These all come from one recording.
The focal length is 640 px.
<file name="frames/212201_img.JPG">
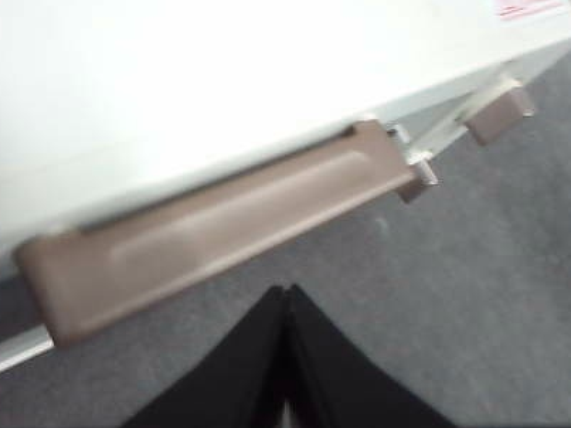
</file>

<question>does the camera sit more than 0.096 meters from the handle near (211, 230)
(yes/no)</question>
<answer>Yes</answer>
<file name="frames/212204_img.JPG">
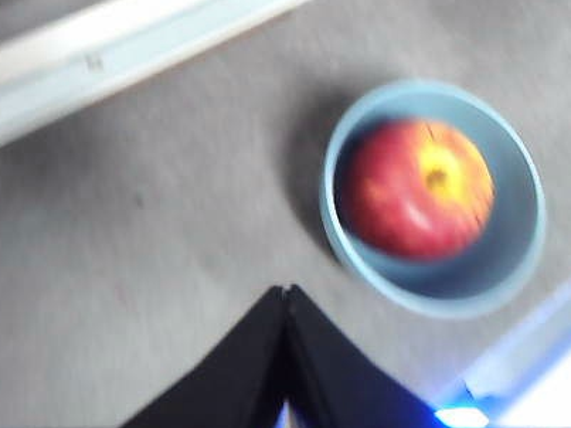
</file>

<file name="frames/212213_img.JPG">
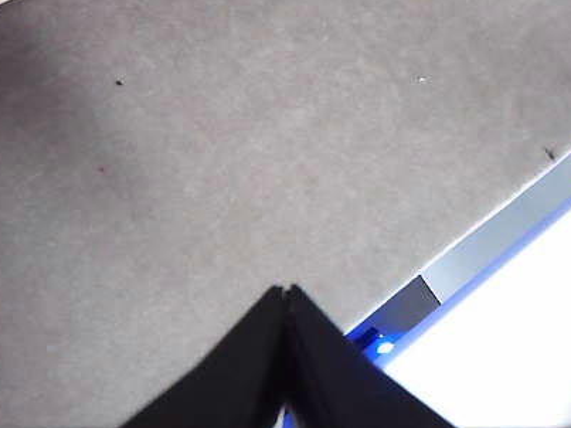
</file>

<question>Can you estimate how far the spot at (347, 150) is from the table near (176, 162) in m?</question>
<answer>0.101 meters</answer>
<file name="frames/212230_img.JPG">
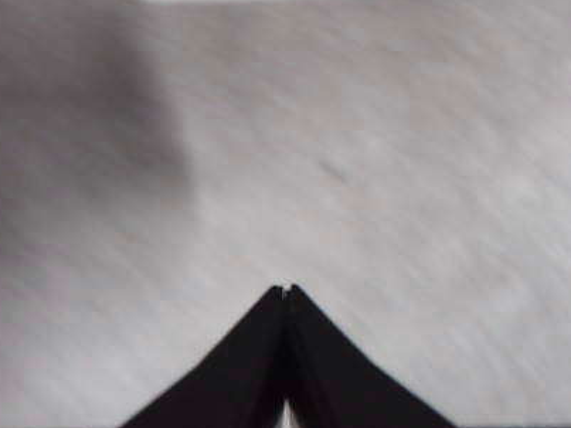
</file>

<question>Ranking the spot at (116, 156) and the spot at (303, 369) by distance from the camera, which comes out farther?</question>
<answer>The spot at (116, 156)</answer>
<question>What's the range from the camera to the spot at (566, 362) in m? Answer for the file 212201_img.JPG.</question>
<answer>0.493 meters</answer>
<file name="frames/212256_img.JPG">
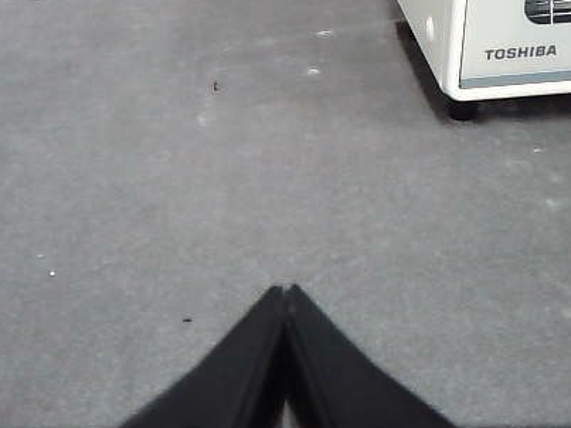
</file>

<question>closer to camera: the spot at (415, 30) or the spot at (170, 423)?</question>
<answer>The spot at (170, 423)</answer>
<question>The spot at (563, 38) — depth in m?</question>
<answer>0.358 meters</answer>
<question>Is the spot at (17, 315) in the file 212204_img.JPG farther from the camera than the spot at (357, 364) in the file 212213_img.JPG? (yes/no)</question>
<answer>Yes</answer>
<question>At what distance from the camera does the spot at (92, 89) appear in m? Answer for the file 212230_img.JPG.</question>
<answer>0.150 meters</answer>
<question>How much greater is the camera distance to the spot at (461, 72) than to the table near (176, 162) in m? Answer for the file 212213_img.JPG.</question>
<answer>0.061 meters</answer>
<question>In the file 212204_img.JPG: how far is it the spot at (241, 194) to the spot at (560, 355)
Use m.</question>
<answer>0.214 meters</answer>
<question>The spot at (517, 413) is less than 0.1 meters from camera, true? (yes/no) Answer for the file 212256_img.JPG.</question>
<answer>No</answer>
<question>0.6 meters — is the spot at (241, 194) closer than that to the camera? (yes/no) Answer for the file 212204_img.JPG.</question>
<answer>Yes</answer>
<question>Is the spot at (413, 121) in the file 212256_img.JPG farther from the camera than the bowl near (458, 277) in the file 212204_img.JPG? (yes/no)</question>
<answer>Yes</answer>
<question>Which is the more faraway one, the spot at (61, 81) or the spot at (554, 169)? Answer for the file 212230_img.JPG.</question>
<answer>The spot at (554, 169)</answer>
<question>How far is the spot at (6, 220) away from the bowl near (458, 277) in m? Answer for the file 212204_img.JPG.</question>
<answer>0.232 meters</answer>
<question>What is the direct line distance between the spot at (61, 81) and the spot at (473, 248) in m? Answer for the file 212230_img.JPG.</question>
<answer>0.158 meters</answer>
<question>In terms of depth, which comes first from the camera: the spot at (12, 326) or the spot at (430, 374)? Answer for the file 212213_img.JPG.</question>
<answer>The spot at (12, 326)</answer>
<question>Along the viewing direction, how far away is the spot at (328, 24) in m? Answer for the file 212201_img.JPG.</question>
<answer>0.215 meters</answer>
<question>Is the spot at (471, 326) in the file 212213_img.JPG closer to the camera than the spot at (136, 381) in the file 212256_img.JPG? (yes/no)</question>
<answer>No</answer>
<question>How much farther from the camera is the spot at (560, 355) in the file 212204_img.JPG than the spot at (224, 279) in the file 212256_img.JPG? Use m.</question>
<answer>0.085 meters</answer>
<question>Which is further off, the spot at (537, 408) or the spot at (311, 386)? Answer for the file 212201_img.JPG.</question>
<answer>The spot at (537, 408)</answer>
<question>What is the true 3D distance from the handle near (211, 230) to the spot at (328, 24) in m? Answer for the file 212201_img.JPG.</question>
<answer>0.088 meters</answer>
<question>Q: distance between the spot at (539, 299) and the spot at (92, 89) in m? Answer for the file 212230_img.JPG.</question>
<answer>0.199 meters</answer>
